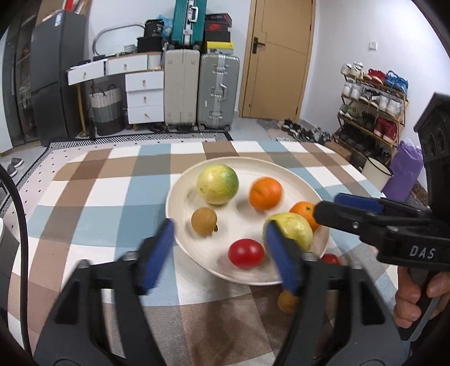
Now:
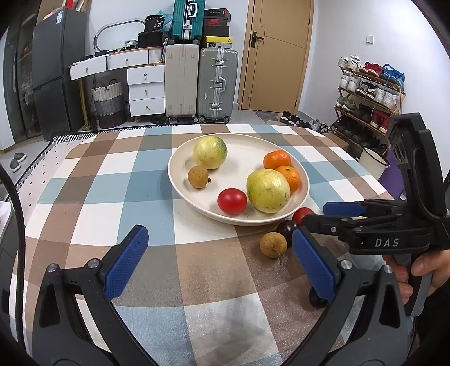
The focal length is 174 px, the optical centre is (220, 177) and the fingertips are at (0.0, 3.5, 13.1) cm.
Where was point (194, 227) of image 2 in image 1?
[200, 283]
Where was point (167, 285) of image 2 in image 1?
[173, 349]
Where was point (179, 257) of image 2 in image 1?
[184, 318]
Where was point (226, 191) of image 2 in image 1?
[239, 243]
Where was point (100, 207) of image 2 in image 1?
[89, 251]
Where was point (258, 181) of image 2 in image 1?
[278, 229]
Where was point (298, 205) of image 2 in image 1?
[321, 251]
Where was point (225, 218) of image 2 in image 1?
[237, 278]
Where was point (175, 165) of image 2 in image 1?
[175, 201]
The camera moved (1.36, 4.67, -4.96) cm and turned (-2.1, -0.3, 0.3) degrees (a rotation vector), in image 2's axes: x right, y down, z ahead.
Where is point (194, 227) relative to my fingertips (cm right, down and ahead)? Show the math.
Same point in image 1: (200, 283)
Lens distortion: too large to triangulate
Estimated depth ≈ 22.1 cm
Right of the camera ≈ -3.4 cm
Down from the camera ≈ 6.6 cm
Offset = (right, down, depth) - fingertips = (-3.4, 6.6, 22.1) - (0.0, 3.5, 13.1) = (-3.4, 3.1, 9.0) cm
Is that point where the fingertips would close? no
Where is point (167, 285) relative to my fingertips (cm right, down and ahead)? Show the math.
Same point in image 1: (173, 349)
Lens distortion: too large to triangulate
Estimated depth ≈ 15.4 cm
Right of the camera ≈ -5.7 cm
Down from the camera ≈ 11.6 cm
Offset = (right, down, depth) - fingertips = (-5.7, 11.6, 15.4) - (0.0, 3.5, 13.1) = (-5.7, 8.1, 2.3) cm
Is that point where the fingertips would close? no
